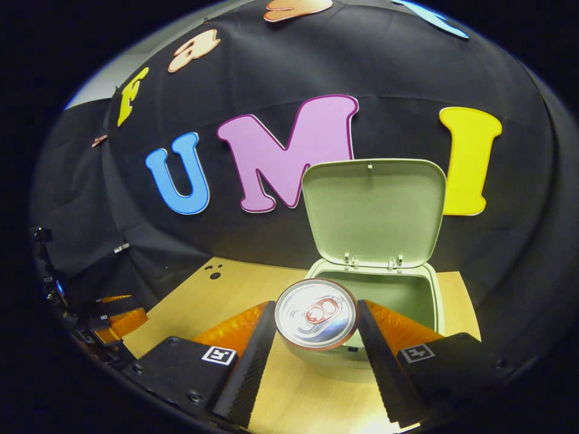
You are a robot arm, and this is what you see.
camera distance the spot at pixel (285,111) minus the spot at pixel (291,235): -23 centimeters.
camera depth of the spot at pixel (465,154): 25 centimeters.
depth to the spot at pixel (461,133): 23 centimeters.
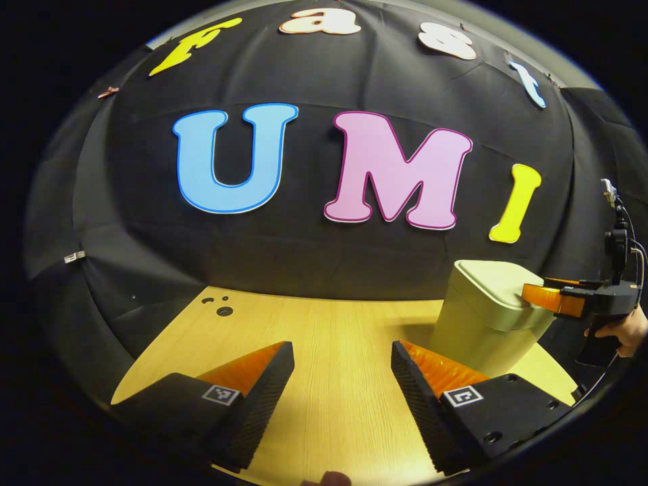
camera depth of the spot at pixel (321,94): 39 centimeters.
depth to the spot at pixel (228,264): 60 centimeters.
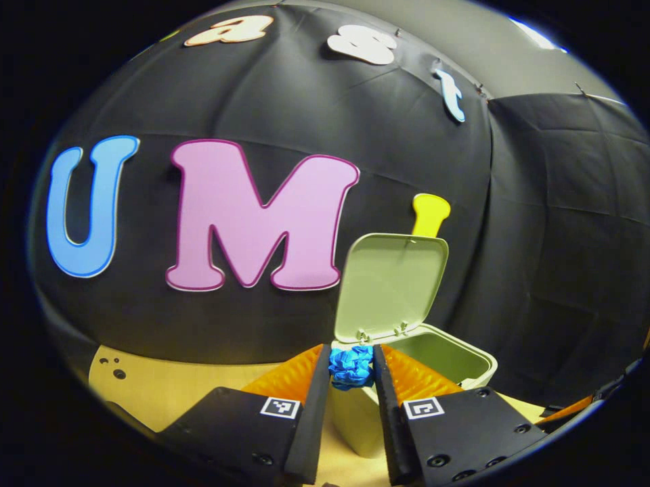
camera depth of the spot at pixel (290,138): 36 centimeters.
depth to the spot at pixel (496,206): 65 centimeters.
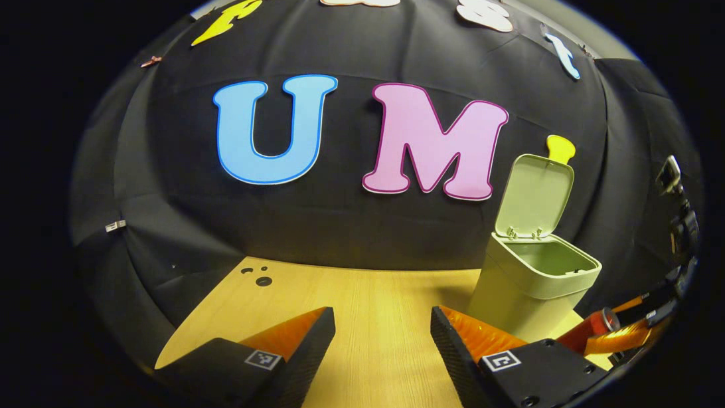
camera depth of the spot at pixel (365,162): 50 centimeters.
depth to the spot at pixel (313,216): 55 centimeters.
